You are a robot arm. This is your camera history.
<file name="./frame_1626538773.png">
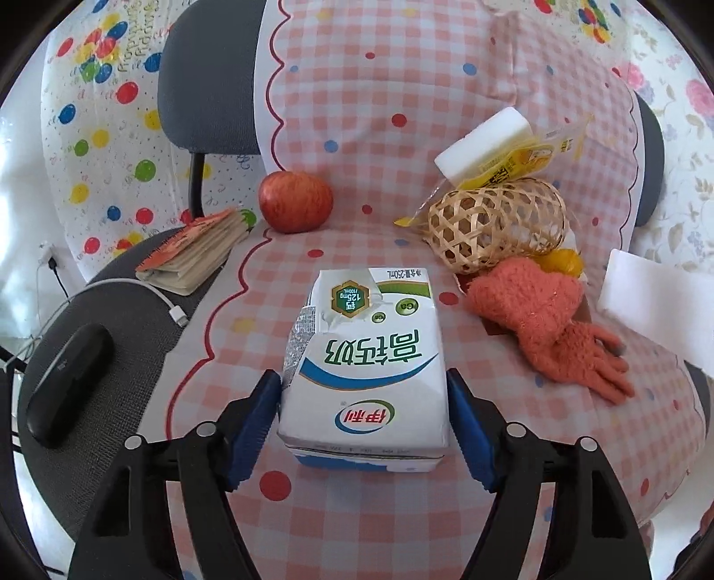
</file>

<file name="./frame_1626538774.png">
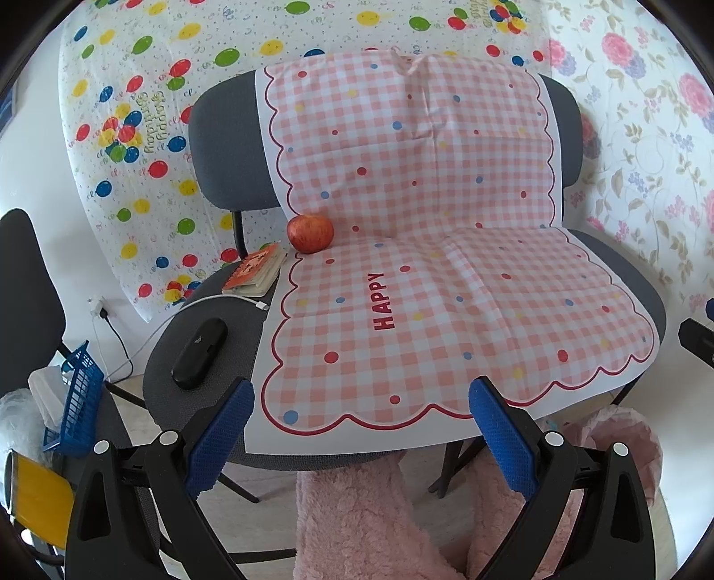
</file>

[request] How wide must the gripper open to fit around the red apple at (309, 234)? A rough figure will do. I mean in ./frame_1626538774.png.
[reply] 8 cm.
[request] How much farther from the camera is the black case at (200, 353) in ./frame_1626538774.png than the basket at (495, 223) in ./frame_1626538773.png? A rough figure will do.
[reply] 10 cm.
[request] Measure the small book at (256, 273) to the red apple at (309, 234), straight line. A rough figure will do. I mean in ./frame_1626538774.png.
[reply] 12 cm.
